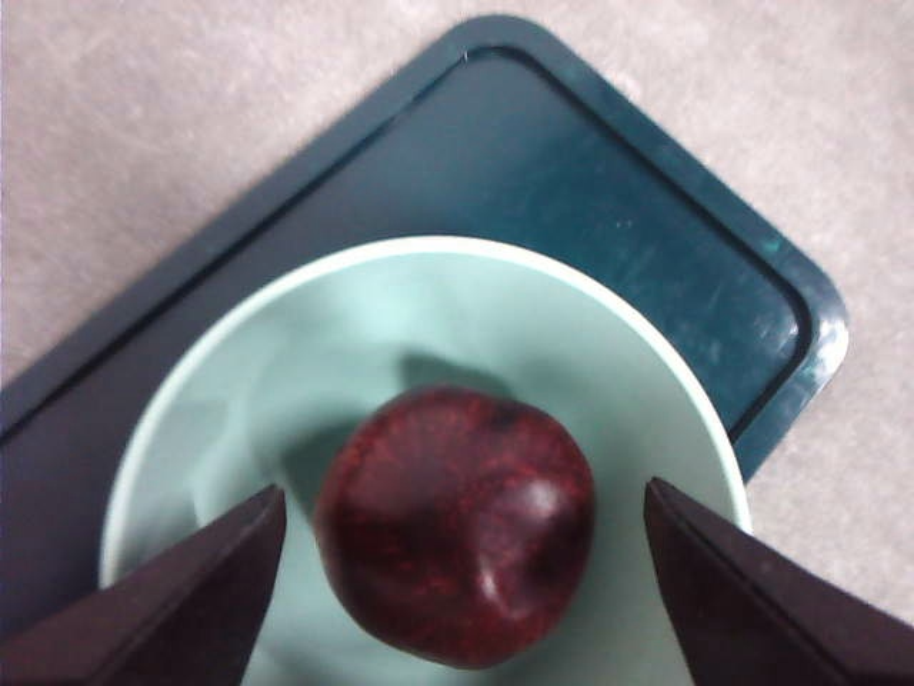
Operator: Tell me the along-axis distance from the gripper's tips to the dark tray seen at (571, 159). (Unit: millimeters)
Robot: 115 mm
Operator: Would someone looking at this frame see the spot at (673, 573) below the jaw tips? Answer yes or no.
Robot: yes
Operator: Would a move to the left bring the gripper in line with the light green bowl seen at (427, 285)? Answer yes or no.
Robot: yes
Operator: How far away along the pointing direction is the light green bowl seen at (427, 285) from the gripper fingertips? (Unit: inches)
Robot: 2 in
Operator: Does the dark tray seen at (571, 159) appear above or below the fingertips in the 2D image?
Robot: above
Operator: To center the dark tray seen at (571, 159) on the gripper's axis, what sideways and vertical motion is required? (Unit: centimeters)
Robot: 3 cm right / 5 cm up
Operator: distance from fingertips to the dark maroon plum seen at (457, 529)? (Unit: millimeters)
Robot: 6 mm
